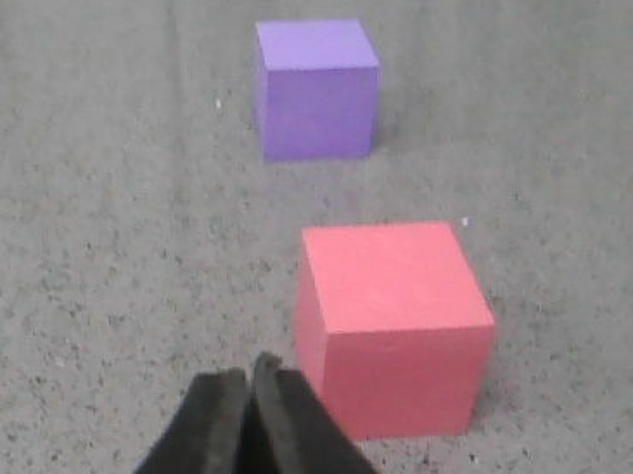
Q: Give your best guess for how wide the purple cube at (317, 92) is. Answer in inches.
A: roughly 2.6 in
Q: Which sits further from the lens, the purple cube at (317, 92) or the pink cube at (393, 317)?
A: I think the purple cube.
